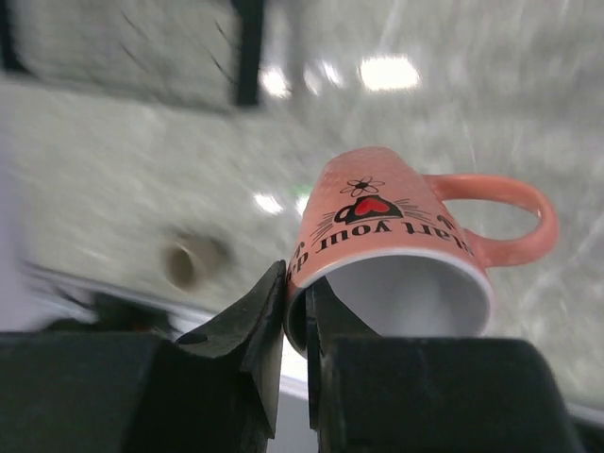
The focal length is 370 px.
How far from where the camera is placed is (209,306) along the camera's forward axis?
53.8cm

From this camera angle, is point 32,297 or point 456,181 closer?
point 456,181

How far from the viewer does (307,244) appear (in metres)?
0.128

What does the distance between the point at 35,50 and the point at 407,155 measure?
1.807ft

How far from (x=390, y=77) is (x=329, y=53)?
0.067 metres

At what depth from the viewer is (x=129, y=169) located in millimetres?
541

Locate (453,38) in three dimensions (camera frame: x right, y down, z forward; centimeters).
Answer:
(12.4, -16.0, 31.6)

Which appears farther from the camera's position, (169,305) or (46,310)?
(46,310)

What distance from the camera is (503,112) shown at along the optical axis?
31.3 cm

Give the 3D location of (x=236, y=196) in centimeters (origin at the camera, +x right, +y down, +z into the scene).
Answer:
(-9.1, -3.5, 46.4)

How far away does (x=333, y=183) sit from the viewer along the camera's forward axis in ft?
0.509

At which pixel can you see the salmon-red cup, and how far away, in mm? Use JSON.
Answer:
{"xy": [396, 236], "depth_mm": 111}

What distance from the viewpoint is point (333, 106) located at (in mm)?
378

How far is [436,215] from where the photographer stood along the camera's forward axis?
12.6cm

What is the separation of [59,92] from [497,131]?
2.025 feet

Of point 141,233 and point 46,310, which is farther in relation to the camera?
point 46,310

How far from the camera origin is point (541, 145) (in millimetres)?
307

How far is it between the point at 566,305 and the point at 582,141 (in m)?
0.144
